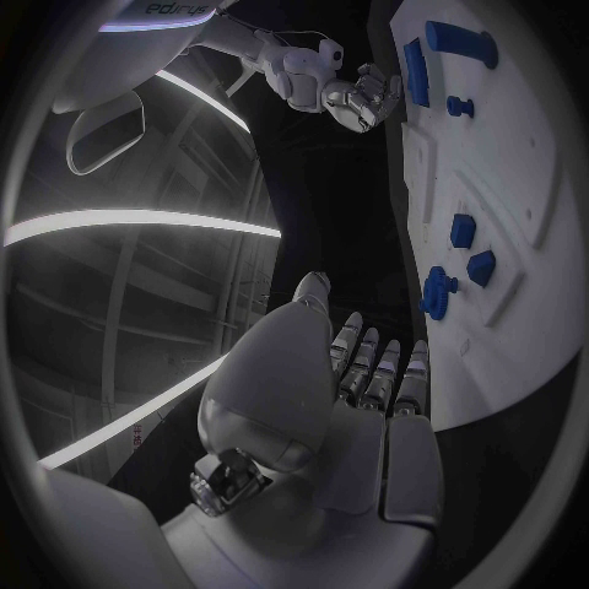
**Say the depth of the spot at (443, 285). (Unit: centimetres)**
about 15.9 cm

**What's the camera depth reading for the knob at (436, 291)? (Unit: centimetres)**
about 17.0 cm

